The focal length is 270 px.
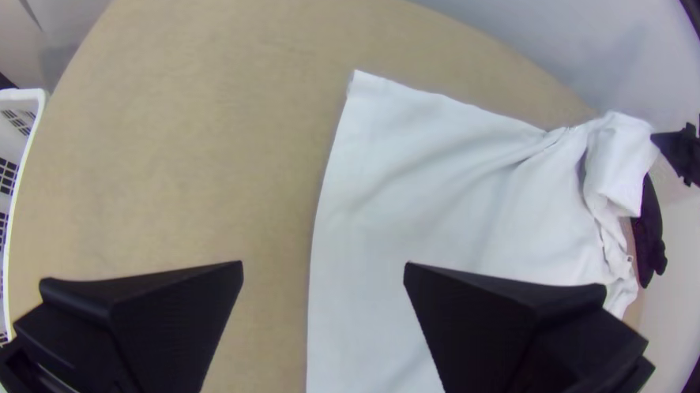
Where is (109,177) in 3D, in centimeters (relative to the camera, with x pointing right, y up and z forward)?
(-20.9, 1.8, 16.9)

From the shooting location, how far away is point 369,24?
0.847 ft

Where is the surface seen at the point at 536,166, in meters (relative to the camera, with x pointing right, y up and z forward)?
(0.220, 0.036, 0.263)

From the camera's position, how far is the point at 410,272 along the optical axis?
10.3 cm

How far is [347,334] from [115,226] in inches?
8.29

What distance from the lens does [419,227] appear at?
21.7 cm

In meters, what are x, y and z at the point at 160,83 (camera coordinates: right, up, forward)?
(-0.176, 0.110, 0.196)

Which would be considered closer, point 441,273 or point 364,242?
point 441,273

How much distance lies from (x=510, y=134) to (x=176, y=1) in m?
0.428

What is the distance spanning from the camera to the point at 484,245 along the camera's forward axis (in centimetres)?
22.8

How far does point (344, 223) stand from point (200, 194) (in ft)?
0.374

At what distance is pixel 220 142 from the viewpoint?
0.198m

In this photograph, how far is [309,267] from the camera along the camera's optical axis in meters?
0.193

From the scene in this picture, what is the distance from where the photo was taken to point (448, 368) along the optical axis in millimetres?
71

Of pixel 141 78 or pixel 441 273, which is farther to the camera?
pixel 141 78

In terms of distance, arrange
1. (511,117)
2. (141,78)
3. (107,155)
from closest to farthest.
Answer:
(107,155) < (141,78) < (511,117)

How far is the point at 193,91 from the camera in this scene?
202 mm

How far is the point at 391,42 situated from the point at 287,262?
243mm

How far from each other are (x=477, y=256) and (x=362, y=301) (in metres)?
0.113

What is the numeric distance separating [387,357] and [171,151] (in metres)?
0.244

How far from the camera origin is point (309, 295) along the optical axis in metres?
0.188

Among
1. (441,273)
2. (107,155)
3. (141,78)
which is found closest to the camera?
(441,273)

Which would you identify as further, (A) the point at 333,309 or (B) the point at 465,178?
(B) the point at 465,178
